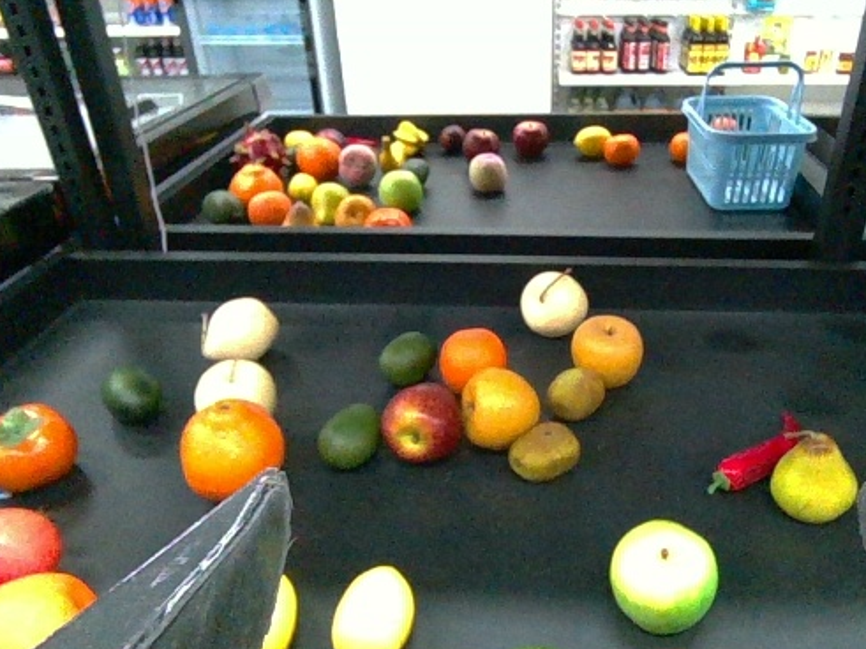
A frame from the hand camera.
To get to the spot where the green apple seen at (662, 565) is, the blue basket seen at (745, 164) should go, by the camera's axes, 332mm to the left, 509mm down and 803mm back.
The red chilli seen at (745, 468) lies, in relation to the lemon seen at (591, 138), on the right side of it in the image.
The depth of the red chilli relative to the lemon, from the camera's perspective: closer.
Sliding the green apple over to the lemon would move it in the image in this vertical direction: up.
